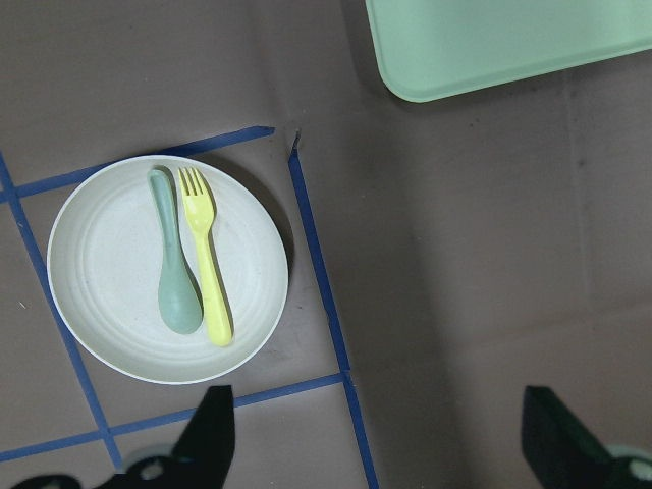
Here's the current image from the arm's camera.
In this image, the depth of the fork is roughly 0.40 m.
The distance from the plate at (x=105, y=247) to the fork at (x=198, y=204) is 0.09 m.
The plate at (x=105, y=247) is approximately 0.20 m in width.
